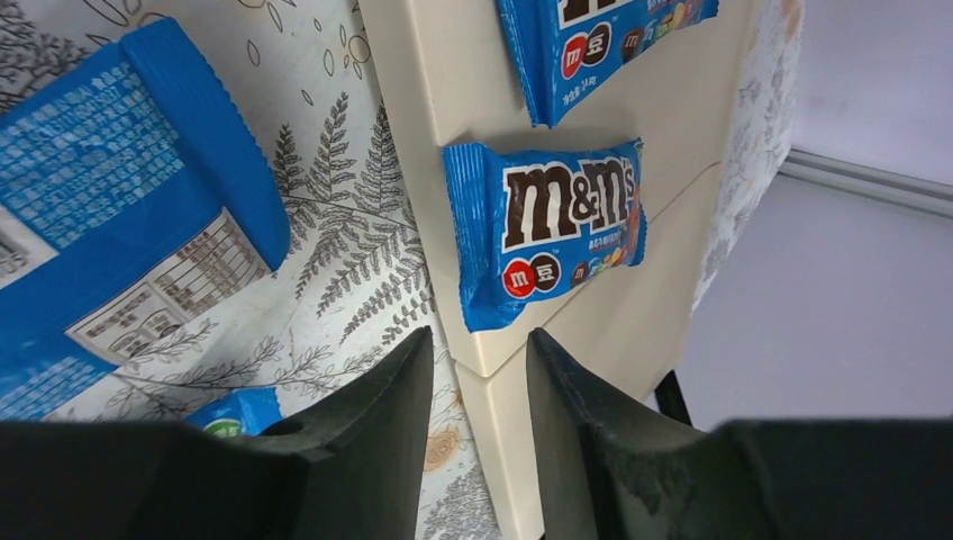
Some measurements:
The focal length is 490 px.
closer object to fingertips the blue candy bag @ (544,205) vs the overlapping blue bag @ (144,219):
blue candy bag
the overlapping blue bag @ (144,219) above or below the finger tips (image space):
above
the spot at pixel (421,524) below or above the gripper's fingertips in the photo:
below
